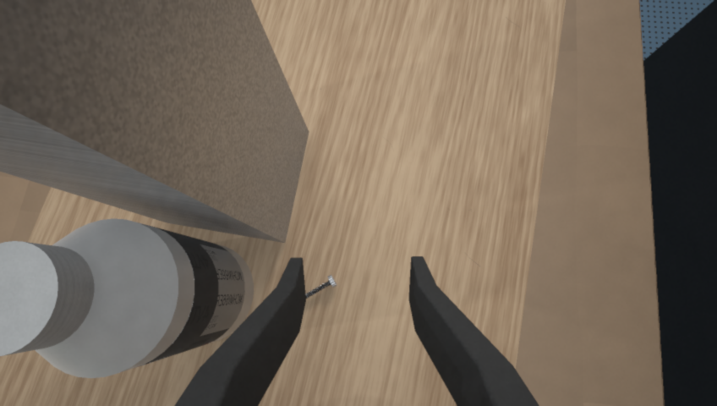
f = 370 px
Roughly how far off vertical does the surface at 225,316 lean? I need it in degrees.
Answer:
0
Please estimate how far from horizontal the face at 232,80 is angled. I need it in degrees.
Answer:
90
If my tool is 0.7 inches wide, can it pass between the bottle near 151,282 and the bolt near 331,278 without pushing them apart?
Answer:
yes
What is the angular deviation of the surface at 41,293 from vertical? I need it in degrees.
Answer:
90
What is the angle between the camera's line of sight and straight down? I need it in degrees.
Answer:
13
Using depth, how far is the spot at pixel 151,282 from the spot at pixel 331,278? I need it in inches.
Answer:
3.9
